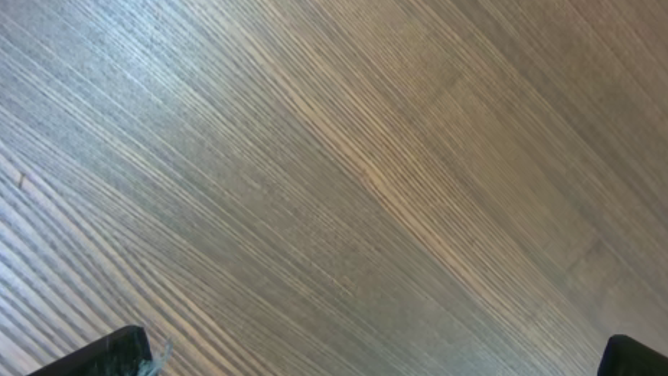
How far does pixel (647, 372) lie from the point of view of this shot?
74 mm
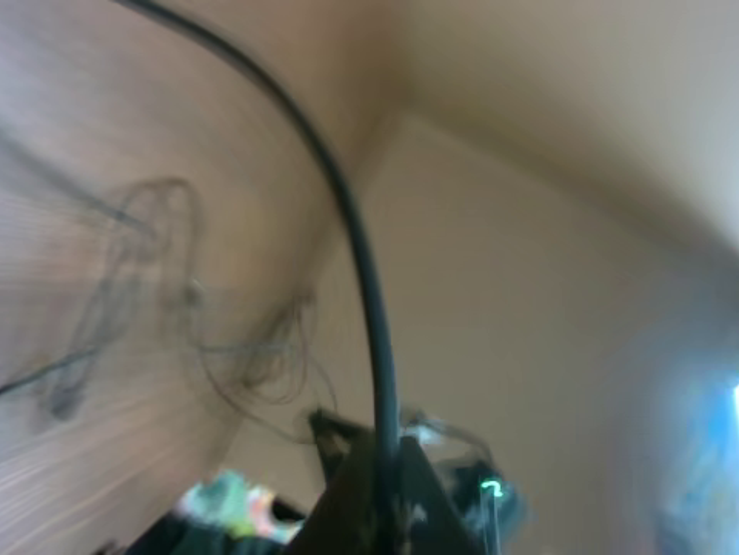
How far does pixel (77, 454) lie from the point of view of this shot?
409 mm
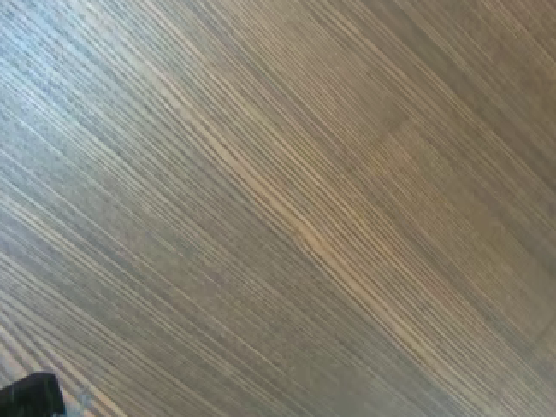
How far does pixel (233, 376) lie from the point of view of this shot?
300 mm
